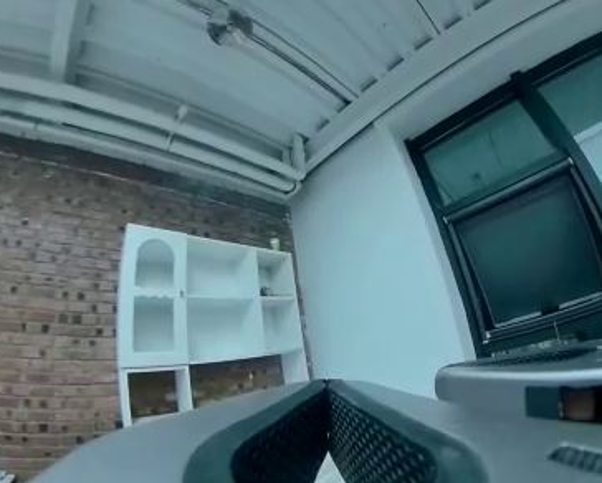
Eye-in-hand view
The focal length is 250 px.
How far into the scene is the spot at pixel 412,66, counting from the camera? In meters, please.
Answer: 1.404 m
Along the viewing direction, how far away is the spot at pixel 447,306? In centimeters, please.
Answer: 113.1 cm
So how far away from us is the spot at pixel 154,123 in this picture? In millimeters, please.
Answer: 1269 mm
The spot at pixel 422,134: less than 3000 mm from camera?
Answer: yes
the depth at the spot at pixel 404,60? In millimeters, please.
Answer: 1441 mm
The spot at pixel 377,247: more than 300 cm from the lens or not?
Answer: no
